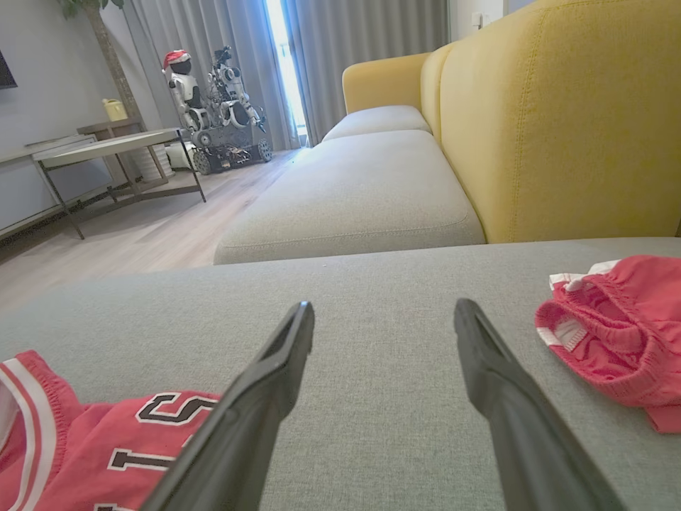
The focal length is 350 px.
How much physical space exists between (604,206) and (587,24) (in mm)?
261

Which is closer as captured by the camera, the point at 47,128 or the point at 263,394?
the point at 263,394

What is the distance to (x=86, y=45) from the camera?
3.033 metres

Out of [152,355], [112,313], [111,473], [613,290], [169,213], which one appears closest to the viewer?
[111,473]

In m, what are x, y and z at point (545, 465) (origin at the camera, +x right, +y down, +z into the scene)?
(0.036, 0.037, 0.055)

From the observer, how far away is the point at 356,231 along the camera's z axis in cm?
68.2

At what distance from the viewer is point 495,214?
0.617m

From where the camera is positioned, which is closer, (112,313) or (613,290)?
(613,290)

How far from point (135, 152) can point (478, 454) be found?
351.3 centimetres

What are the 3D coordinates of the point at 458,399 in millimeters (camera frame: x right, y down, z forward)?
(85, 104, 237)

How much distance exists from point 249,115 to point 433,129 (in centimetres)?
222.4

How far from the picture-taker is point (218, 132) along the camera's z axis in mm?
3417

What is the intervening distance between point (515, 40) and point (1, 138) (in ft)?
9.857

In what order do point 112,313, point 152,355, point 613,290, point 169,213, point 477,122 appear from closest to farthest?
point 613,290 < point 152,355 < point 112,313 < point 477,122 < point 169,213

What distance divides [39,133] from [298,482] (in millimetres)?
3251

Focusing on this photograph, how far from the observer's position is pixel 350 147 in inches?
52.51

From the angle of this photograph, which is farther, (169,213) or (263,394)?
(169,213)

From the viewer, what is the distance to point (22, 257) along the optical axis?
206.4 centimetres

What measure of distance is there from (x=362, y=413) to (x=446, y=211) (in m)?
0.524

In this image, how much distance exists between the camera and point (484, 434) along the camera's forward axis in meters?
0.212

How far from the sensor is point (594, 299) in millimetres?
271

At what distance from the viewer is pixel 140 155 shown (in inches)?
123.13

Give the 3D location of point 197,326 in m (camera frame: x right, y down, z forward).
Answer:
(-0.153, 0.077, 0.390)
